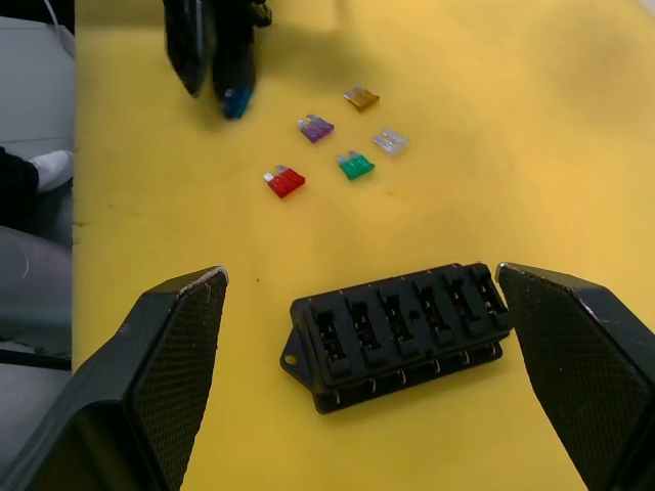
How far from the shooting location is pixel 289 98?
0.868 ft

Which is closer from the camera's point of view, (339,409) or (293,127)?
(339,409)

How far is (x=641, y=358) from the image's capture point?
61mm

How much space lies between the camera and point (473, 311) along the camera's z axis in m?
0.180

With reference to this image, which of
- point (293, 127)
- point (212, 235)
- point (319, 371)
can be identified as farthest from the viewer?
point (293, 127)

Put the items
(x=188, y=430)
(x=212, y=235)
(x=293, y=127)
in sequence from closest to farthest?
1. (x=188, y=430)
2. (x=212, y=235)
3. (x=293, y=127)

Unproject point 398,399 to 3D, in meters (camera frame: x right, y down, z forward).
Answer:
(0.032, 0.072, 0.184)

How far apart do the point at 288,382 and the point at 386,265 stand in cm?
8.1

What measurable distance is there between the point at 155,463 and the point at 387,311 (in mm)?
127

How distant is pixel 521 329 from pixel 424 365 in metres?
0.092

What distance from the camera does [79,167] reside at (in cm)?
21.1

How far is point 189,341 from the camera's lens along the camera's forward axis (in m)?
0.078

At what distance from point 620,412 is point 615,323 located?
0.047 feet

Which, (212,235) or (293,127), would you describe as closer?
(212,235)

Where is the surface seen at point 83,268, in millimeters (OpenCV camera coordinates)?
(-117, 12, 186)

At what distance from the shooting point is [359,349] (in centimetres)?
16.7

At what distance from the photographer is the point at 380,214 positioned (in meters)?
0.235

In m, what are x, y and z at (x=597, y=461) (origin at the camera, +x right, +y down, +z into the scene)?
(0.047, 0.038, 0.068)

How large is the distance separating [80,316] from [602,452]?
0.632 feet

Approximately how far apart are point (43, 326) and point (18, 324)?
0.021m

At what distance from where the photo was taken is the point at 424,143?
273mm

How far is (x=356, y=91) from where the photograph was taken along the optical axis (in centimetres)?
28.0

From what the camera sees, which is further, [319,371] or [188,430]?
[319,371]
